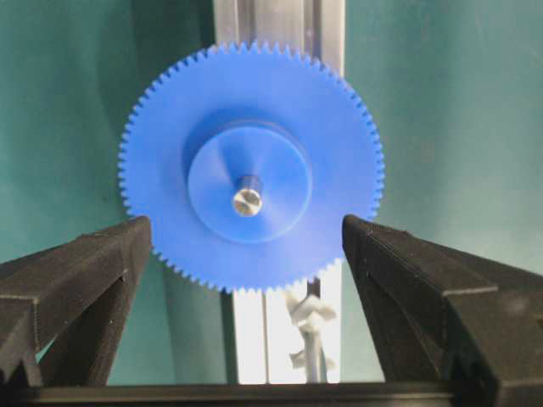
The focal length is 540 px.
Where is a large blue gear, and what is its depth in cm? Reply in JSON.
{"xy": [234, 112], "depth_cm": 22.8}
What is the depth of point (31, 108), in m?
0.298
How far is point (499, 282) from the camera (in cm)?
10.0
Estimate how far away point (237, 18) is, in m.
0.248
